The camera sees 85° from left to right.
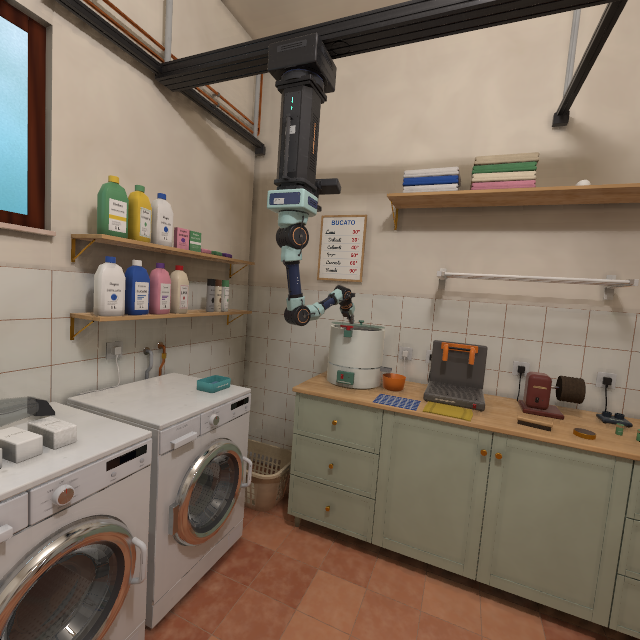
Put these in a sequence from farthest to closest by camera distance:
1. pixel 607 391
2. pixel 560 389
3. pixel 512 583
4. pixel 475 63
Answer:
pixel 475 63 → pixel 607 391 → pixel 560 389 → pixel 512 583

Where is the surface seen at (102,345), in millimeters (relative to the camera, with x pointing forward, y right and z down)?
(1654, -1043, 122)

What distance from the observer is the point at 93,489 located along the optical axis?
3.450 ft

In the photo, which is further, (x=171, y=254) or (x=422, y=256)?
(x=422, y=256)

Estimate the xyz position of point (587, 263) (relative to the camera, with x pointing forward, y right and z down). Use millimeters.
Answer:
(1869, 1449, -306)

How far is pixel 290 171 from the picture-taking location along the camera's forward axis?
1.457 metres

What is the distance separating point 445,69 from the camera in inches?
82.53

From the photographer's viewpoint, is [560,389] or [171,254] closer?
[560,389]

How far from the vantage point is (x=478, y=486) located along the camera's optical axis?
1.588 meters

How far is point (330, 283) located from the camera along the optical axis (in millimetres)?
2453

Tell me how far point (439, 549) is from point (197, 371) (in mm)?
1698

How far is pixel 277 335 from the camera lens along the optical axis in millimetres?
2631

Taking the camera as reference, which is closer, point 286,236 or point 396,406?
point 286,236

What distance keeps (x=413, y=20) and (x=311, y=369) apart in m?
1.976

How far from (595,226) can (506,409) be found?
109.1cm

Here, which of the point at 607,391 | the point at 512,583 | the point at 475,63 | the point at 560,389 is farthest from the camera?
the point at 475,63

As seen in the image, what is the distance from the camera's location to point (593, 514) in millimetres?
1426

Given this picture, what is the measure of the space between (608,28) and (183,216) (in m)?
2.070

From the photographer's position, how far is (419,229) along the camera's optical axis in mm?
2200

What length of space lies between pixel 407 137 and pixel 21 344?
230.0 centimetres

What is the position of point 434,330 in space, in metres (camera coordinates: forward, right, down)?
(2.185, 0.725, 0.066)

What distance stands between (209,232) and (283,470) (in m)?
1.594

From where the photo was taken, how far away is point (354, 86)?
7.606 feet
